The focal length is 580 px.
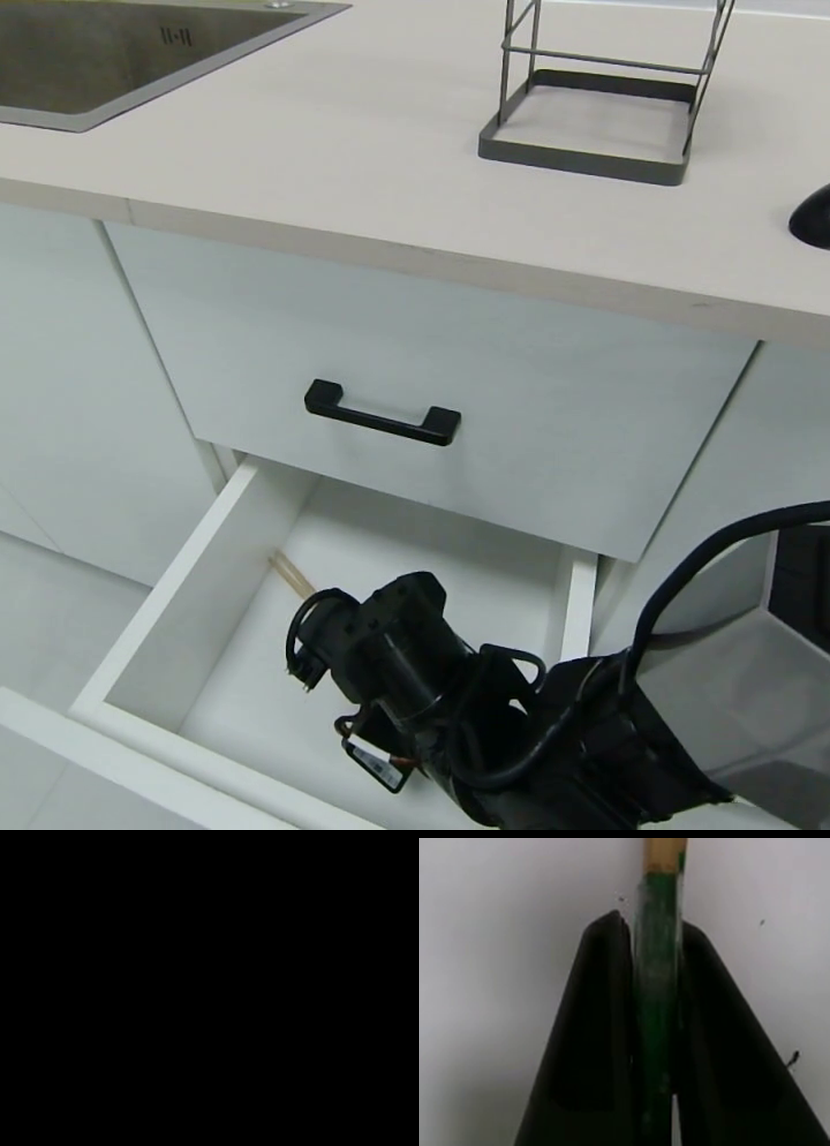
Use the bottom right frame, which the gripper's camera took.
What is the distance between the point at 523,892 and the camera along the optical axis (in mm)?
150

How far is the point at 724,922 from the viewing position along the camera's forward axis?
0.156 metres

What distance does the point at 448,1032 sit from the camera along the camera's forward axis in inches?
6.17

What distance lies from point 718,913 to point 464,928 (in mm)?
68

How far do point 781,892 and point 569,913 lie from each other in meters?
0.058

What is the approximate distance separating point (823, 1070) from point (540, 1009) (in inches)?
3.17

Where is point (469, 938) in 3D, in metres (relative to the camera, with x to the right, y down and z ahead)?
(-0.041, -0.014, 0.152)

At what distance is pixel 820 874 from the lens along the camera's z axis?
15.8 centimetres

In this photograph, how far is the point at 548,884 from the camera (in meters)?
0.149

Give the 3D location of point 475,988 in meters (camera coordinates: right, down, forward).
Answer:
(-0.041, -0.001, 0.156)

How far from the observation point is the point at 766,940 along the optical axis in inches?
6.25

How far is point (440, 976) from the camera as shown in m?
0.154

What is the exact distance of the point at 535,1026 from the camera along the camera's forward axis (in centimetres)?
15.9

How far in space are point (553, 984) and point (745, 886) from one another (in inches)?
2.30

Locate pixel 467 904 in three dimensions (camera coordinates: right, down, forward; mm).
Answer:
(-41, -23, 149)

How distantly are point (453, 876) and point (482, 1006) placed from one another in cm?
3.6

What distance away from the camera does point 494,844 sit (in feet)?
0.469
